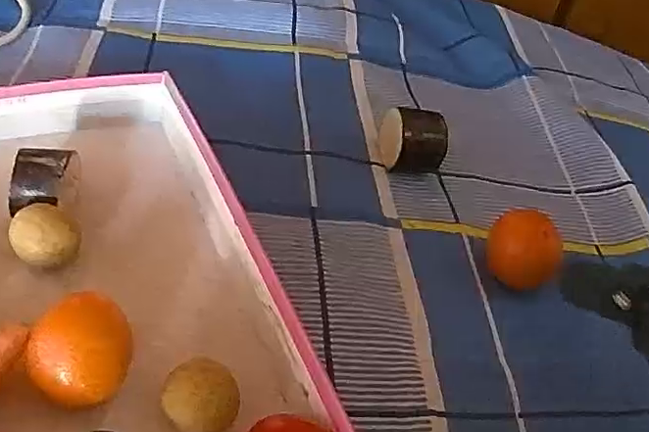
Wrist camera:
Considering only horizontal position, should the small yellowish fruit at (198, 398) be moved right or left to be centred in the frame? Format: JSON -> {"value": "right"}
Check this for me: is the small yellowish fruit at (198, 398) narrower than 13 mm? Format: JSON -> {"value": false}
